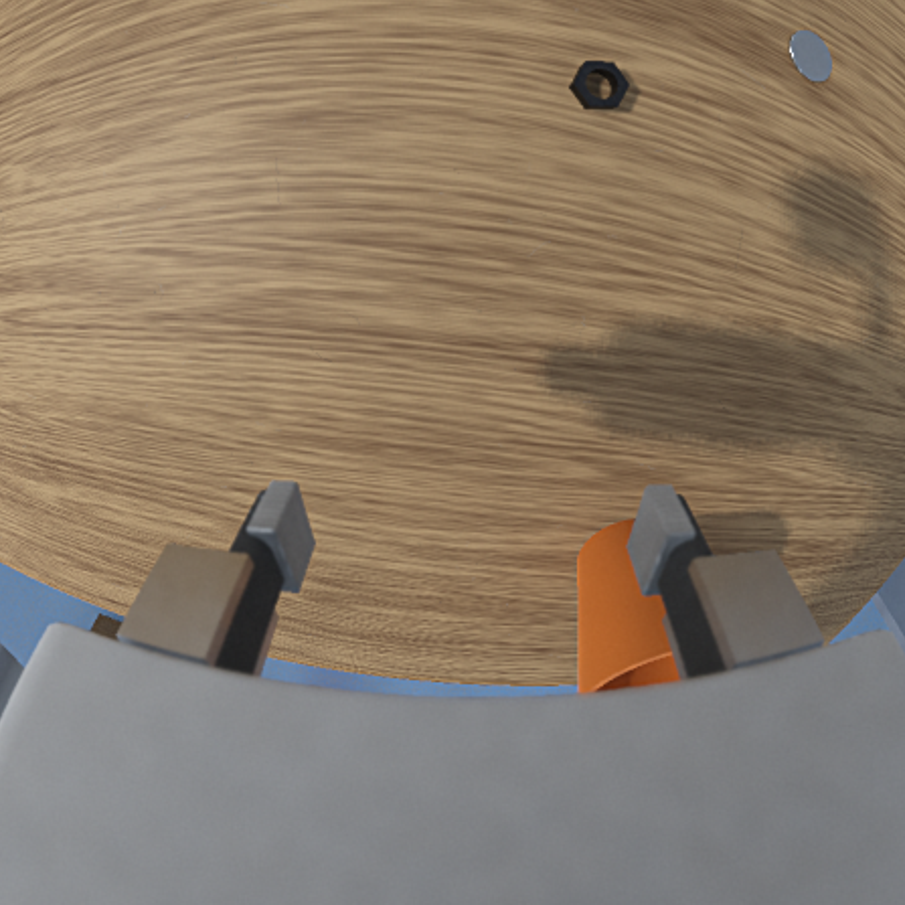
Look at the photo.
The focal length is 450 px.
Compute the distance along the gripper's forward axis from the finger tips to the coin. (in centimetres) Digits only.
8.9

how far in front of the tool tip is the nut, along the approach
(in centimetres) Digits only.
8.7

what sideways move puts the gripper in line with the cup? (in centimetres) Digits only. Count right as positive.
+5.9

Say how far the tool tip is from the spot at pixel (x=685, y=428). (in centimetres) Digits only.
13.6

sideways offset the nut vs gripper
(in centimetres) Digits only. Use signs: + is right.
+4.4

